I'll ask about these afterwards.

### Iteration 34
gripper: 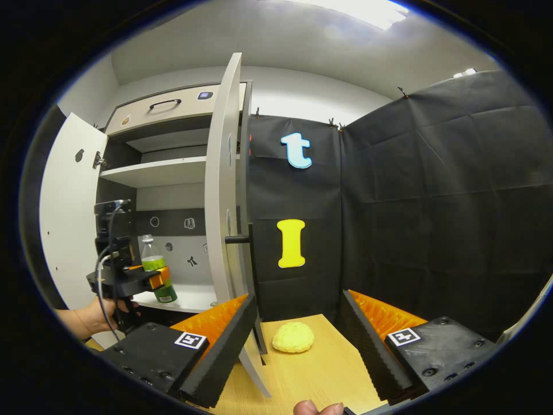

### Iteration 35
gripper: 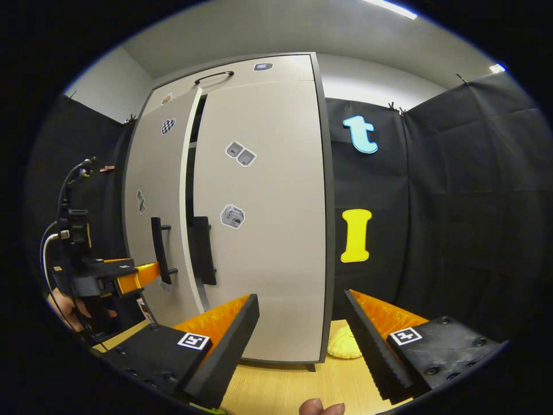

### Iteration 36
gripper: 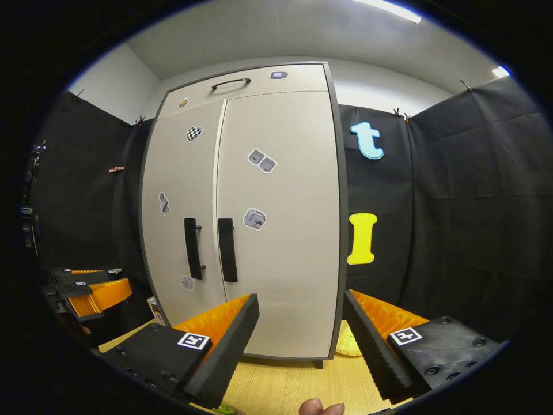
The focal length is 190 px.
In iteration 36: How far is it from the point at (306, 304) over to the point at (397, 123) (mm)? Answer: About 1447 millimetres
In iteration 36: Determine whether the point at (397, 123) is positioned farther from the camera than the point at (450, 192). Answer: Yes
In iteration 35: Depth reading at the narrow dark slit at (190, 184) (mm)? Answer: About 357 millimetres
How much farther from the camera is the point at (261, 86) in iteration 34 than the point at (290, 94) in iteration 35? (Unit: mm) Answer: 1128 millimetres
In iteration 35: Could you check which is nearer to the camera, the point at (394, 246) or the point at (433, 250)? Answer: The point at (433, 250)
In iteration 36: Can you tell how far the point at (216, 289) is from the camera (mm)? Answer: About 411 millimetres
